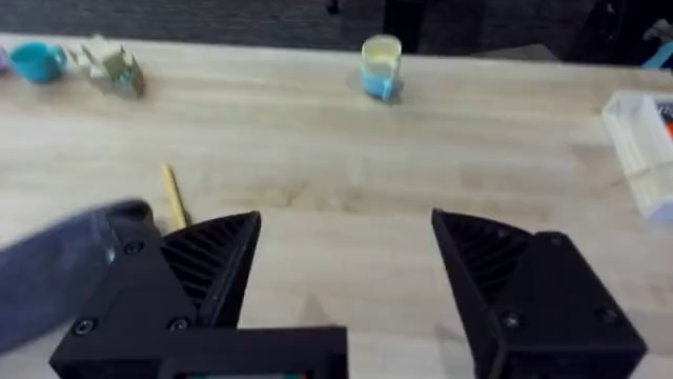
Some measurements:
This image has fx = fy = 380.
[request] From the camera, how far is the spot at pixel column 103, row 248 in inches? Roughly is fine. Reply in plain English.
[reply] The camera sees the spot at pixel column 103, row 248 at a depth of 14 inches.
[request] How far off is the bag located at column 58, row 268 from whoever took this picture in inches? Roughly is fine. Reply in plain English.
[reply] The image puts the bag located at column 58, row 268 at a depth of 14 inches.
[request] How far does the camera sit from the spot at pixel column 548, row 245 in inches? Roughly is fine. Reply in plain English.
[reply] In camera coordinates, the spot at pixel column 548, row 245 has a depth of 5 inches.
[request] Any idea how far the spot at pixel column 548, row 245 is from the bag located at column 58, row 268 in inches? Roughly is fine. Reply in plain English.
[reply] As the crow flies, the spot at pixel column 548, row 245 to the bag located at column 58, row 268 is 16 inches.
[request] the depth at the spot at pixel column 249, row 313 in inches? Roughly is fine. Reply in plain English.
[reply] The z-distance from the camera to the spot at pixel column 249, row 313 is 16 inches.
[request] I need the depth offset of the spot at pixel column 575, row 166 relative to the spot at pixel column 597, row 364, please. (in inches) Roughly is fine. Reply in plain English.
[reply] Seen from the camera, the spot at pixel column 575, row 166 lies further off than the spot at pixel column 597, row 364 by about 16 inches.
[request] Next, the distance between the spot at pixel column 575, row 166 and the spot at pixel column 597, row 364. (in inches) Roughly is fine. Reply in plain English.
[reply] In the real scene, the spot at pixel column 575, row 166 and the spot at pixel column 597, row 364 are separated by 19 inches, point to point.
